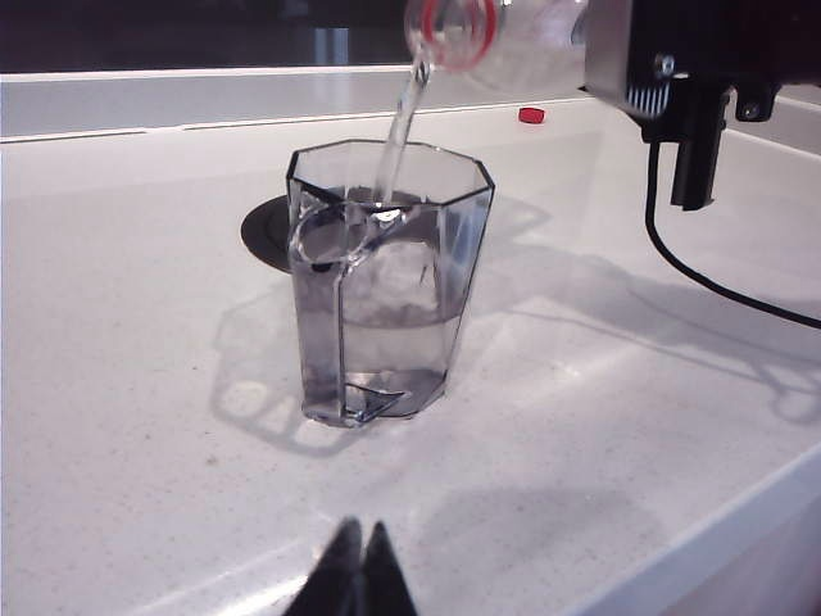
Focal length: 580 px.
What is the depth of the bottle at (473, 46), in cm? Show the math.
True size ≈ 7.0 cm
Opposite edges: (409, 46), (584, 46)
Apparent size = 584 - 409 = 175 px
Distance from the camera = focal length · true size / apparent size = 580 · 7.0 / 175 = 23.2 cm
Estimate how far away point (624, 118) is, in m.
0.793
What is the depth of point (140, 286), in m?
0.334
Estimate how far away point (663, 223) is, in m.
0.473
